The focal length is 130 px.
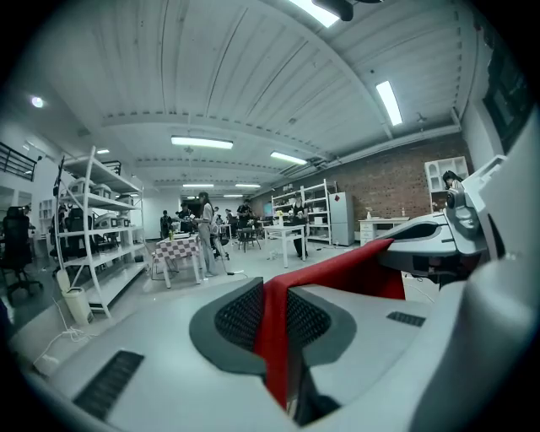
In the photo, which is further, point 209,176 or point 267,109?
point 209,176

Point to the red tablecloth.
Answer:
(272, 326)

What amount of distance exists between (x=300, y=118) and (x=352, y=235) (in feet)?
11.658

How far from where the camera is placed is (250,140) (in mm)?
2945

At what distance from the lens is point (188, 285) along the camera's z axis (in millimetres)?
1892

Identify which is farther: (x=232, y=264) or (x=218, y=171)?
(x=218, y=171)

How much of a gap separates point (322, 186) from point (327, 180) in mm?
447

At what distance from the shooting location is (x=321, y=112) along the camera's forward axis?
2.042m

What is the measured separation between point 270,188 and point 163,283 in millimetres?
4991

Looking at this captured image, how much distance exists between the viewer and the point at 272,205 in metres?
5.621

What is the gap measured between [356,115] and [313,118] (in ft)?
3.123

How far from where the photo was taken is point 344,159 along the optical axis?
11.385 feet

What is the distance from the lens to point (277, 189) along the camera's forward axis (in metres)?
5.727

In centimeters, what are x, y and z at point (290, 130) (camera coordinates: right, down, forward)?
(50.5, -202.7, 266.7)

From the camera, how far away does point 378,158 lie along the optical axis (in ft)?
9.332

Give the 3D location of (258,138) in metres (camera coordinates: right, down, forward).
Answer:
(-0.244, -1.769, 2.657)

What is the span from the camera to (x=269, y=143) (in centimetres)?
311.1

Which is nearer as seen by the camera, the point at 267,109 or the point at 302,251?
the point at 267,109
